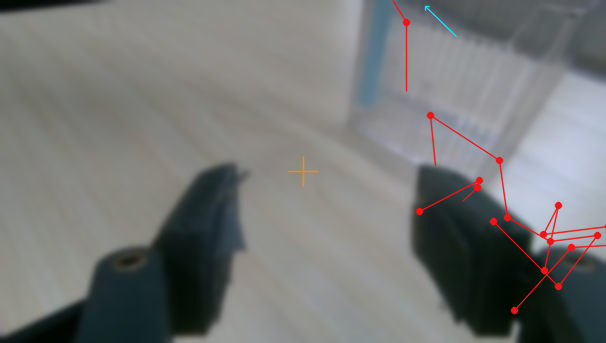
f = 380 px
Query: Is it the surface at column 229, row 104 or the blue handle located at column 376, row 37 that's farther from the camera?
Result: the surface at column 229, row 104
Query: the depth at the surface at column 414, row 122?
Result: 0.226 m
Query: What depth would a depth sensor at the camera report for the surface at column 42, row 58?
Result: 0.296 m
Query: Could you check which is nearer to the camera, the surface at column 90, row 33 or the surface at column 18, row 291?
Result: the surface at column 18, row 291
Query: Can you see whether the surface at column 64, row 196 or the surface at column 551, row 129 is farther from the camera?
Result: the surface at column 551, row 129
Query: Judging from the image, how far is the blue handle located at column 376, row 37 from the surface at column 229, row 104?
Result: 0.114 m
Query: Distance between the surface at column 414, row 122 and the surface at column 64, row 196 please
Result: 0.196 m
